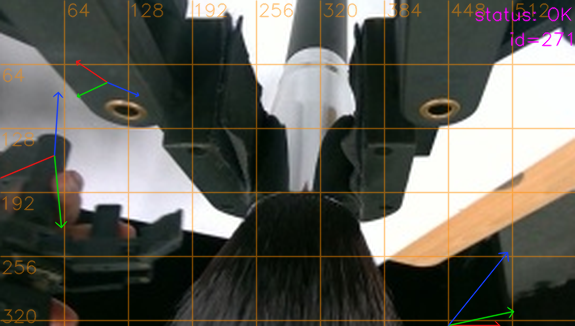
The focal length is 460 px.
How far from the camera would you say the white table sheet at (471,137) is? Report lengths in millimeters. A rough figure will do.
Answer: Somewhere near 388 millimetres.
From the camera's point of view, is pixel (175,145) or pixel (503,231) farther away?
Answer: The more distant is pixel (503,231).
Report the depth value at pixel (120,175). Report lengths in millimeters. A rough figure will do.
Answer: Roughly 499 millimetres from the viewpoint.
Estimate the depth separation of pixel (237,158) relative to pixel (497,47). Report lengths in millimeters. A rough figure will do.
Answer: I'd say 37 millimetres.
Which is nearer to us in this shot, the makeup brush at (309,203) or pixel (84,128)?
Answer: I'd say the makeup brush at (309,203).
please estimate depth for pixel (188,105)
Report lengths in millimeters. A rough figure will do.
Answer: It's 85 millimetres away.
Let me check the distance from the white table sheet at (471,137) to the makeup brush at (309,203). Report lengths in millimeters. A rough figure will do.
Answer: I get 339 millimetres.
